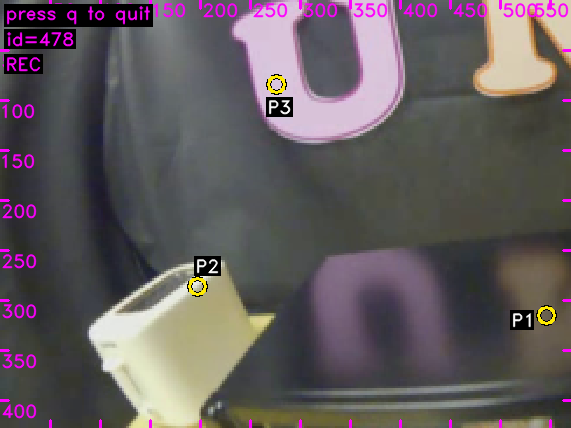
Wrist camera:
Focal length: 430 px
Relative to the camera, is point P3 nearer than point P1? no
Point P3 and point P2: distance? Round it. 37 cm
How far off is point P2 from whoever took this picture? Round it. 54 cm
